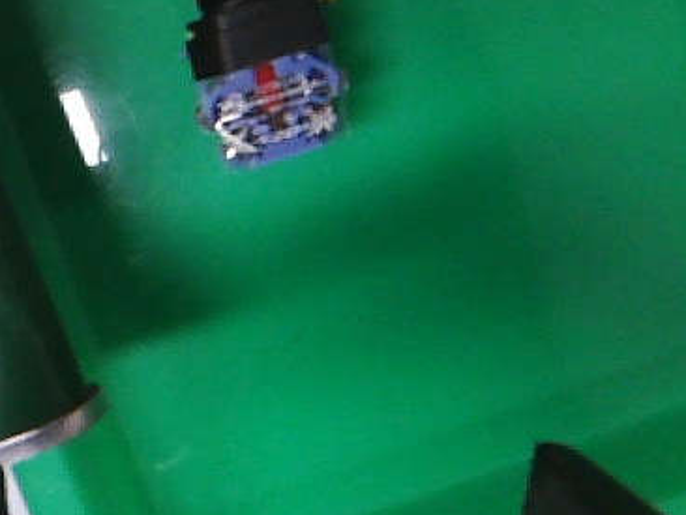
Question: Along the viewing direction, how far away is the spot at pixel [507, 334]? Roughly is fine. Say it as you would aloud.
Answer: Twenty-six centimetres

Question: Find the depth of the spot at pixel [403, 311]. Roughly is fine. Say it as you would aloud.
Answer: Twenty-six centimetres

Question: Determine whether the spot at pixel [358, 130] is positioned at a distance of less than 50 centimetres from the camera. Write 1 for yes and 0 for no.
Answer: 1

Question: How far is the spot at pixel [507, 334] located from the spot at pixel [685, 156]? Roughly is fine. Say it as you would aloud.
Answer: Seven centimetres

